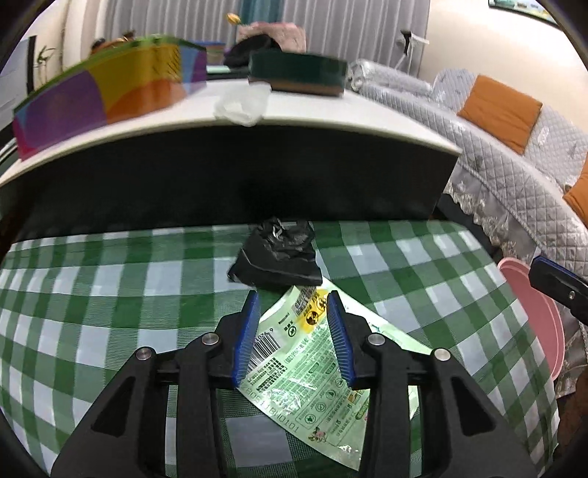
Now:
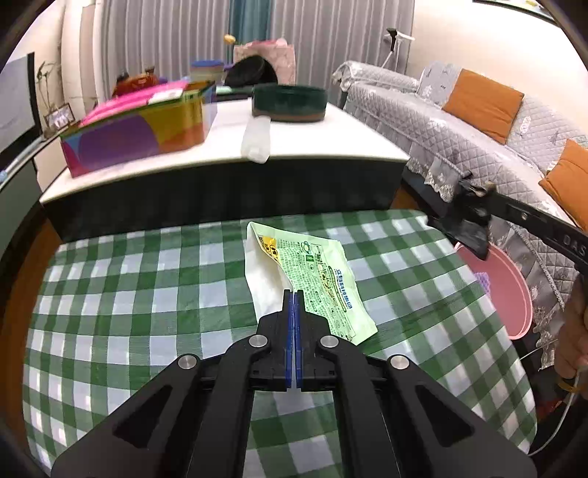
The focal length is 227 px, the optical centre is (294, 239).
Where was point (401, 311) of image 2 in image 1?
hidden
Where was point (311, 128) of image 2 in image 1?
[327, 101]
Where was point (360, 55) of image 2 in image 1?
[372, 56]
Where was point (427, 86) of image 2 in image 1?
[441, 91]
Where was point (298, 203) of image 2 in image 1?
[305, 203]
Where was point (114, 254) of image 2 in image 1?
[52, 264]
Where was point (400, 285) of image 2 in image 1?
[452, 338]
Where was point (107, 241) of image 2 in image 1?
[49, 244]
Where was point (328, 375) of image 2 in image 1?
on the gripper
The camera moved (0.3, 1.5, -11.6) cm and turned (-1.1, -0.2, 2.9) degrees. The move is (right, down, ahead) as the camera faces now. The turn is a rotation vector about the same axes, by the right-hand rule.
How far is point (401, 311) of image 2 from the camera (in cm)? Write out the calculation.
In image 1: hidden, so can't triangulate
Depth by eye ≈ 23.1 cm
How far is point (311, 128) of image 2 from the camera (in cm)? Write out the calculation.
In image 1: (327, 101)
Lens distortion: too large to triangulate
Depth by eye ≈ 34.1 cm
